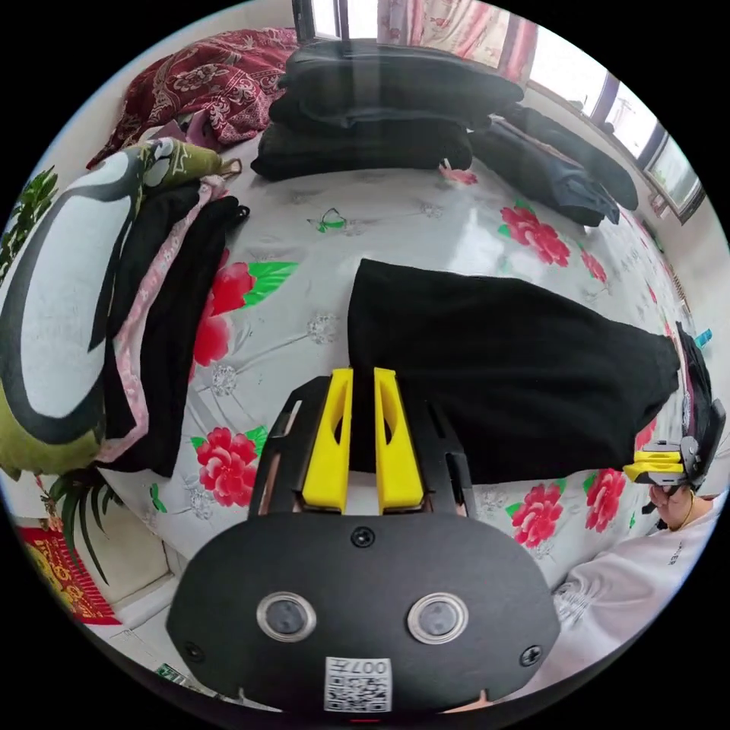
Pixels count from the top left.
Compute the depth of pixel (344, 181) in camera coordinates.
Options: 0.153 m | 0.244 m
0.244 m
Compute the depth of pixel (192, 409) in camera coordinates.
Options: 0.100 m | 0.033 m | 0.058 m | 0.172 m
0.172 m
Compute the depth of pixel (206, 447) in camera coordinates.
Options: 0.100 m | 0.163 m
0.163 m
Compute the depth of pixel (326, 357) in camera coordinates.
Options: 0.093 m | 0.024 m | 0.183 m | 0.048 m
0.183 m
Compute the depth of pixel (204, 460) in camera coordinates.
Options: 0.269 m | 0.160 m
0.160 m
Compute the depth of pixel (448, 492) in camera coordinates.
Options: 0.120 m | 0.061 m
0.061 m
